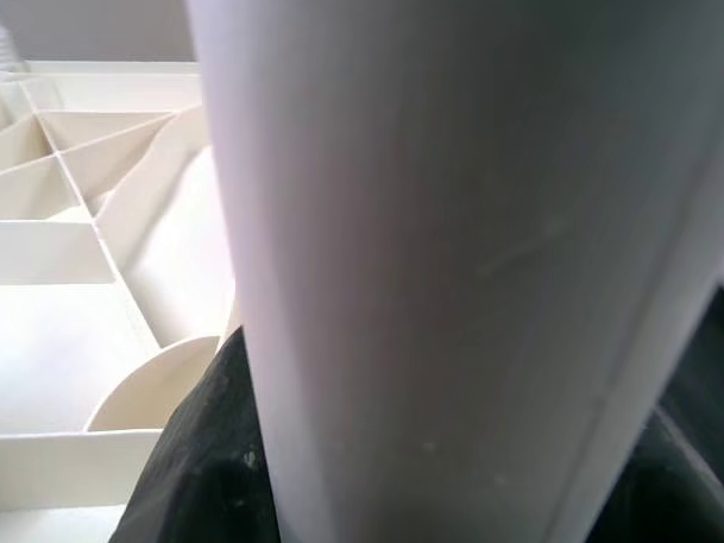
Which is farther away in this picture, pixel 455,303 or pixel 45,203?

Pixel 45,203

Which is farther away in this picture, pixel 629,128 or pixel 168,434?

Pixel 168,434

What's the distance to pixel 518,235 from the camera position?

45 mm

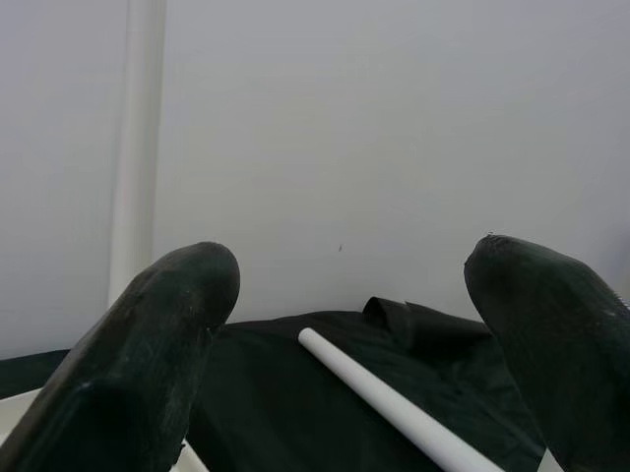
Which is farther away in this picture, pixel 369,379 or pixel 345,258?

Pixel 345,258

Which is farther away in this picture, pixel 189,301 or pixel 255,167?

Pixel 255,167

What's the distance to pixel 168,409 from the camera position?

63 mm

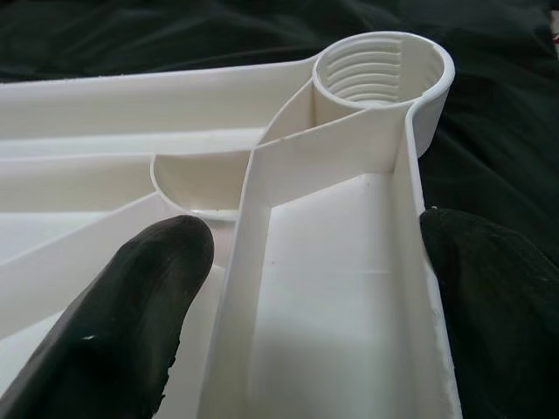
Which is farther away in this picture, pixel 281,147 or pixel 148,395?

Pixel 281,147

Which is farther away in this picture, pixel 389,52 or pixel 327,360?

Pixel 389,52

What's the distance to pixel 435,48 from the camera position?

161 mm

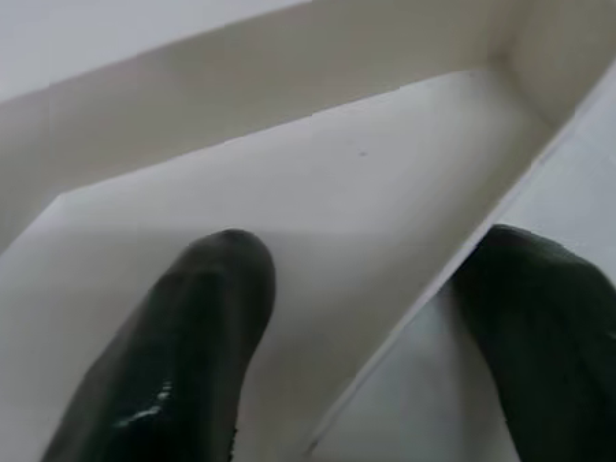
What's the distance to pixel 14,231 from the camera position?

121 mm

